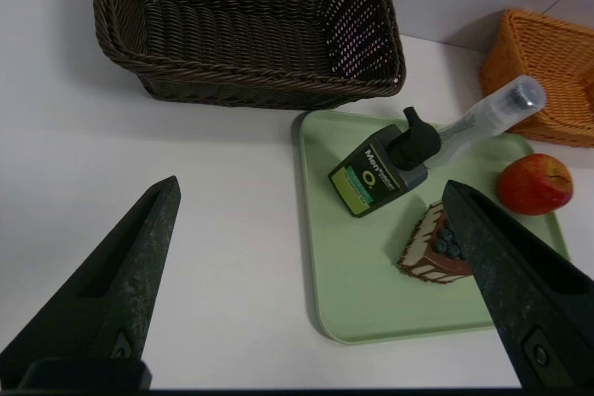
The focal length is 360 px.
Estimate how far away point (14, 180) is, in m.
0.316
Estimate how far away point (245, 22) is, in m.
0.449
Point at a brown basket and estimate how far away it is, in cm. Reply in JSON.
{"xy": [276, 54], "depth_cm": 44.8}
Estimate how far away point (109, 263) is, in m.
0.084
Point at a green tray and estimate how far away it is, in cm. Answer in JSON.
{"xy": [379, 306], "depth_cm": 38.2}
